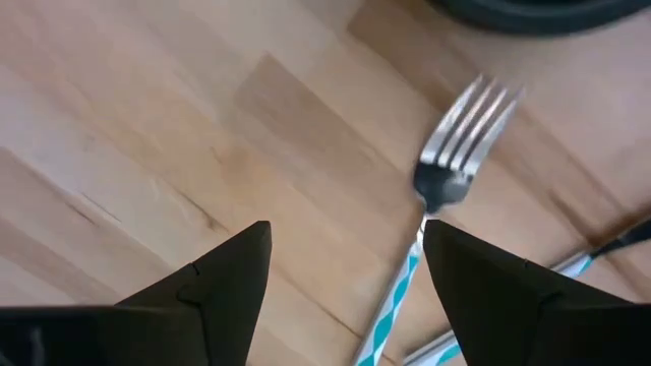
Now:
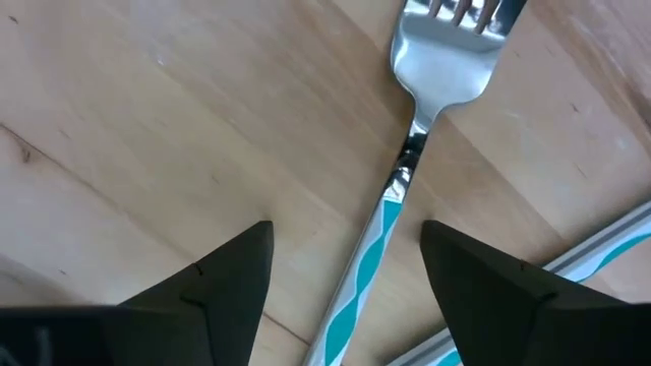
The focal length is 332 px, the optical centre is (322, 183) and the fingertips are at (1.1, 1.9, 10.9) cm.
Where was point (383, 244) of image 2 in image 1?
[409, 279]
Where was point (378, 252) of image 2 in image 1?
[406, 283]
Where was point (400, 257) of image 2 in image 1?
[420, 287]
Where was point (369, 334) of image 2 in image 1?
[401, 334]
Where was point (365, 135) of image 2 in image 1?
[398, 217]
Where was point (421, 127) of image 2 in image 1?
[430, 215]
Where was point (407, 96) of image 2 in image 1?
[421, 199]
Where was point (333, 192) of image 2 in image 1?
[378, 246]
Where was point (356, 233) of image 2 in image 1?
[393, 272]
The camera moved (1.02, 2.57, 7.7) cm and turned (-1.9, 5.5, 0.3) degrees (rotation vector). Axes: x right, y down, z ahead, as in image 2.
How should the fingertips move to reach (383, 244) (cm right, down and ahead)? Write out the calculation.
Match in image 1: (409, 279)
Lens distortion: small
With the camera's turn undone = (409, 279) rotated by (1.9, -5.5, -0.3) degrees = (376, 265)
Parallax in y = 265 - 244 = 21 px
Pixels from centre = 265 - 183 = 82 px
Depth = (focal length · move down - pixels from centre · move ahead) / parallax = (332 · 2.57 - 82 · 7.7) / 21 = (853.24 - 631.4) / 21 = 221.84 / 21 = 10.6 cm
Right of the camera = (x - centre x) · depth / focal length = (383 - 322) · 10.6 / 332 = 1.9 cm
Down from the camera = (y - centre y) · depth / focal length = (244 - 183) · 10.6 / 332 = 1.9 cm
Offset = (right, down, depth) - fingertips = (1.9, 1.9, 10.6) - (1.1, 1.9, 10.9) = (0.8, 0.0, -0.3) cm
Would the fingertips close on that exact spot? yes
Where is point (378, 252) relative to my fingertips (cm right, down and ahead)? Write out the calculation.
Match in image 1: (406, 283)
Lens distortion: small
With the camera's turn undone = (406, 283) rotated by (1.9, -5.5, -0.3) degrees = (373, 269)
Parallax in y = 269 - 252 = 17 px
Pixels from centre = 269 - 183 = 86 px
Depth = (focal length · move down - pixels from centre · move ahead) / parallax = (332 · 2.57 - 86 · 7.7) / 17 = (853.24 - 662.2) / 17 = 191.04 / 17 = 11.2 cm
Right of the camera = (x - centre x) · depth / focal length = (378 - 322) · 11.2 / 332 = 1.9 cm
Down from the camera = (y - centre y) · depth / focal length = (252 - 183) · 11.2 / 332 = 2.3 cm
Offset = (right, down, depth) - fingertips = (1.9, 2.3, 11.2) - (1.1, 1.9, 10.9) = (0.8, 0.4, 0.3) cm
Would the fingertips close on that exact spot? yes
